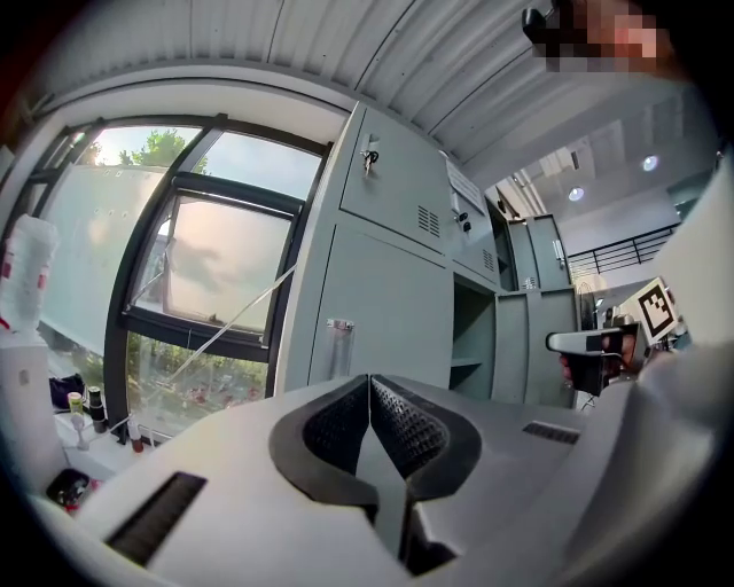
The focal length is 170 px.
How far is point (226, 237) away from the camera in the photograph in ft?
2.837

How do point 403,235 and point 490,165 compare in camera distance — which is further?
point 490,165

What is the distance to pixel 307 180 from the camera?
1112mm

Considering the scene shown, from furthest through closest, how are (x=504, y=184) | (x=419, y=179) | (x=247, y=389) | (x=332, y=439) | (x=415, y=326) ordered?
1. (x=504, y=184)
2. (x=247, y=389)
3. (x=419, y=179)
4. (x=415, y=326)
5. (x=332, y=439)

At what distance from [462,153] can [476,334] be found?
5.825 ft

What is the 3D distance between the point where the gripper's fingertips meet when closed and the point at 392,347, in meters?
0.173

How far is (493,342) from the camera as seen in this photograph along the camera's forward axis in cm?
47.5

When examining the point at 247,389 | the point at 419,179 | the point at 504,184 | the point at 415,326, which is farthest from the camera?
the point at 504,184

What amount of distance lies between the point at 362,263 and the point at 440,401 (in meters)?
0.231

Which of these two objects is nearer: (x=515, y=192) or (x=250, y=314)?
(x=250, y=314)

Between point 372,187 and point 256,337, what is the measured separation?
847mm

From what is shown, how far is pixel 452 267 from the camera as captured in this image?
38.7cm

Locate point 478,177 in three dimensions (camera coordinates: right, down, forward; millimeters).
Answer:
(1040, -1070, 1275)

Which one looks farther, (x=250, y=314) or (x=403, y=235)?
(x=250, y=314)

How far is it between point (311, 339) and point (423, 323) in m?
0.204

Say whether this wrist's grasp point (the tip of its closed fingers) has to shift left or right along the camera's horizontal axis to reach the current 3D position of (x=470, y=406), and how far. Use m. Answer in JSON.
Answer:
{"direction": "right", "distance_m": 0.035}

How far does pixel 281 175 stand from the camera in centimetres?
101.7

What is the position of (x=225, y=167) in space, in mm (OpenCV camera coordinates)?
(-970, -851, 834)

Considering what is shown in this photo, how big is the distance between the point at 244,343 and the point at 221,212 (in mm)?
822

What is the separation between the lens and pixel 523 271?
64.5 cm

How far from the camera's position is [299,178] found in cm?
108.4

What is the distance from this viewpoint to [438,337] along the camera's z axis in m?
0.328

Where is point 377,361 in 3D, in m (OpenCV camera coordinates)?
(0.017, 0.109, 0.258)

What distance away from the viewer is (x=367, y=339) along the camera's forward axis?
256mm

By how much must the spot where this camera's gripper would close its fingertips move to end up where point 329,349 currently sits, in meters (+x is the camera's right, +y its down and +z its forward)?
(-0.059, 0.025, 0.117)

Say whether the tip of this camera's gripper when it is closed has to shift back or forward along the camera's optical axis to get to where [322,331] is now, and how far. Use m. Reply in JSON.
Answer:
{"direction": "forward", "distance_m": 0.116}

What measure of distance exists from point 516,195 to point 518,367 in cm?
542.2
